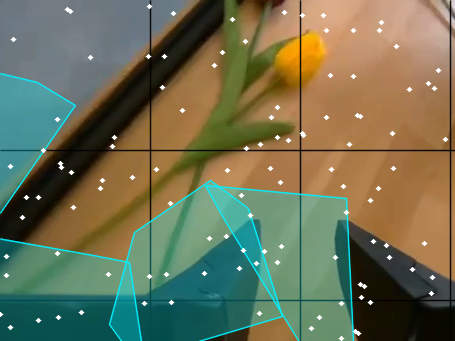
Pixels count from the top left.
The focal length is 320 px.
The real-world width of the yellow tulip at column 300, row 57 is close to 5 centimetres.
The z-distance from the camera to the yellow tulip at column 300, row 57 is 26 centimetres.
